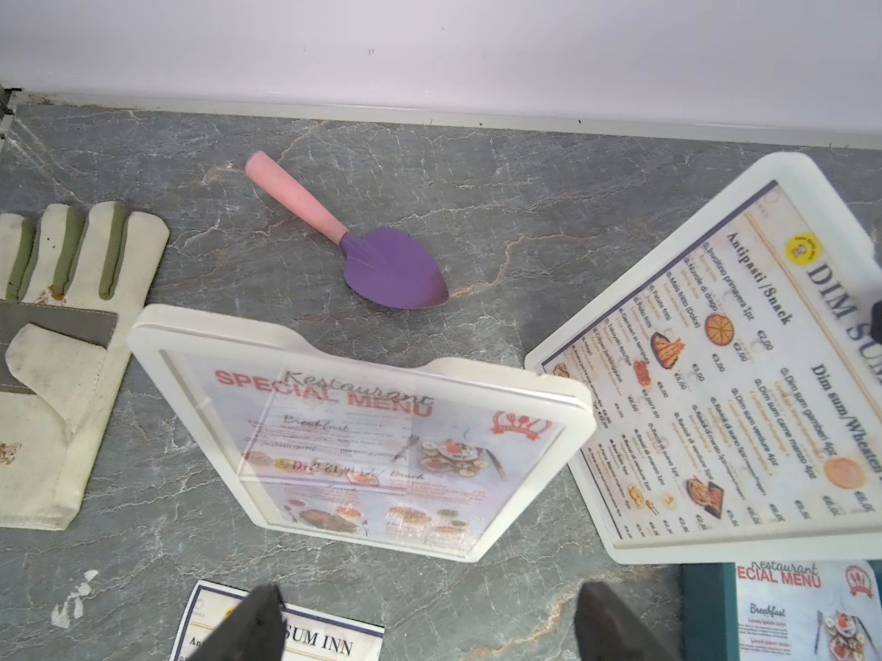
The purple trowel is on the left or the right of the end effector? Left
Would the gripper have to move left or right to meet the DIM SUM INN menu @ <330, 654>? Left
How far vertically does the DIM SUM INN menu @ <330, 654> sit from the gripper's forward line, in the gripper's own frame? 216 mm down
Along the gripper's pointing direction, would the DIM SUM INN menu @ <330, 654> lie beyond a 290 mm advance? No
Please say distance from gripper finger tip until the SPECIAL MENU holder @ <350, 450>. About 105 mm
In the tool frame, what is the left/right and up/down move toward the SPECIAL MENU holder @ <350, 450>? 32 mm left, 30 mm down
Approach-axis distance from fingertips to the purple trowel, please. About 319 mm
